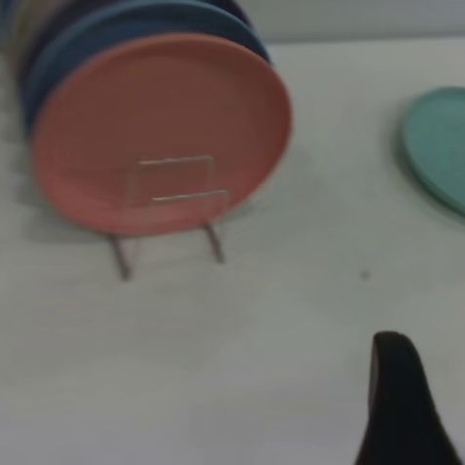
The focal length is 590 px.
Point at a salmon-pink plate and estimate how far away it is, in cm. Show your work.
Position in the image: (169, 96)
Endpoints: (33, 158), (290, 109)
Size in the image = sqrt((290 - 33)^2 + (158 - 109)^2) = 262 px
Actual size ≈ 19.3 cm
Depth = focal length * actual size / size in the image = 590 * 19.3 / 262 = 43.5 cm
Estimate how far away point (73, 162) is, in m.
0.446
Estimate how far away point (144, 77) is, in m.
0.411
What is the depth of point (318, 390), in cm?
48.1
